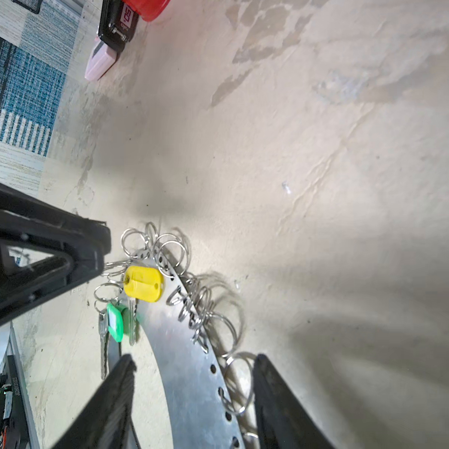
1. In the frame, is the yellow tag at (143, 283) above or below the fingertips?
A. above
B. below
A. above
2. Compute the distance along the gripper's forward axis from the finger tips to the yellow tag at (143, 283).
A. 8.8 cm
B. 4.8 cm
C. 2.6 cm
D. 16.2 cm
A. 8.8 cm
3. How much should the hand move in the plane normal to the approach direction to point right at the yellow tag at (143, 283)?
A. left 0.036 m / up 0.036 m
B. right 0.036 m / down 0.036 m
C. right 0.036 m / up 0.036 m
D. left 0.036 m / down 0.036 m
D. left 0.036 m / down 0.036 m
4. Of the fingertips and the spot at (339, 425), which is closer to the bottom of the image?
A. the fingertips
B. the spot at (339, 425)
B. the spot at (339, 425)
